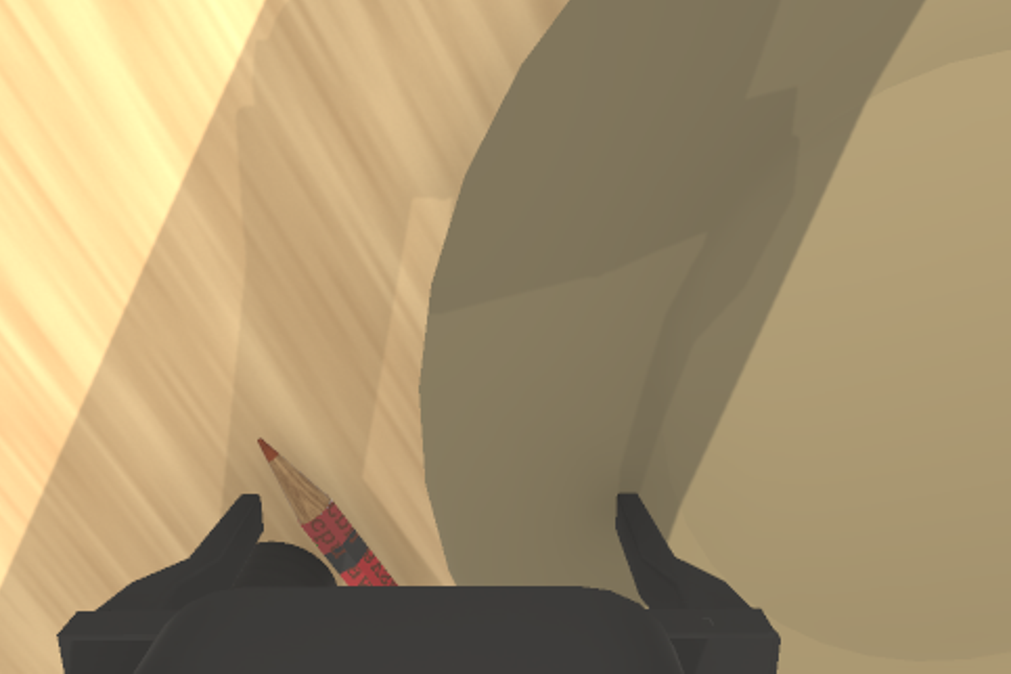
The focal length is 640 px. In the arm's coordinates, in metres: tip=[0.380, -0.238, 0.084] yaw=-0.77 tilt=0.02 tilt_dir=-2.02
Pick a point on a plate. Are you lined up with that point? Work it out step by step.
Plate: pixel (821, 291)
Where the gripper would land: (441, 487)
Gap right in the picture ~ 0.084 m
Gap up in the picture ~ 0.050 m
Picture right, in the arm's axes = (cos(yaw), sin(yaw)) = (cos(-0.77), sin(-0.77)) = (0.718, -0.696)
Picture up, in the arm's axes = (-sin(yaw), cos(yaw)) = (0.696, 0.718)
Move = gap right * picture right + gap up * picture up = 0.084 * (0.718, -0.696) + 0.050 * (0.696, 0.718) = (0.095, -0.023) m
Goal = tip + move = (0.380, -0.238) + (0.095, -0.023) = (0.475, -0.261) m
Length of the move = sqrt(0.095**2 + (-0.023)**2) = 0.098 m
Lined up (within 0.02 m)? 0.098 >= 0.02, so no
